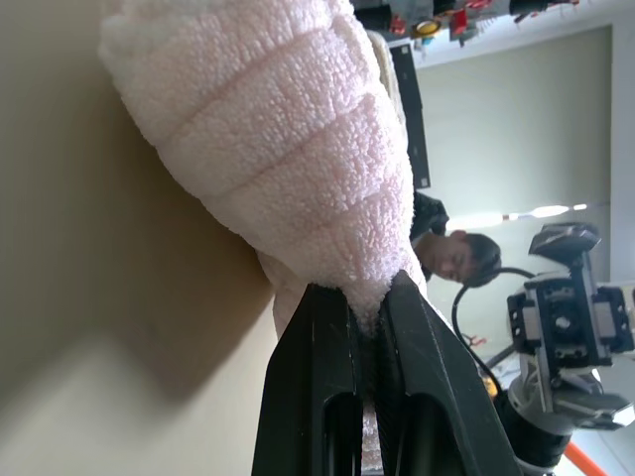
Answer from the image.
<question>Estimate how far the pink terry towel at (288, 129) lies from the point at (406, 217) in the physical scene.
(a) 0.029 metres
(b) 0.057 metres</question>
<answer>a</answer>
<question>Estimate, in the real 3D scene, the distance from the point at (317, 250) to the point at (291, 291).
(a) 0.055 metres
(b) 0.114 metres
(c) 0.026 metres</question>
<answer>c</answer>
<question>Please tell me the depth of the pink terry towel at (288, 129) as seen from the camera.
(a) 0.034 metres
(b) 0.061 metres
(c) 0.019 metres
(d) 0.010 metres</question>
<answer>b</answer>
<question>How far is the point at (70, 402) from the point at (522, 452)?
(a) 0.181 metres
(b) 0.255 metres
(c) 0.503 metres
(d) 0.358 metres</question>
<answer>d</answer>
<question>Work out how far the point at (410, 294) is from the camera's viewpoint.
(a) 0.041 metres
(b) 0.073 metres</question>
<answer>b</answer>
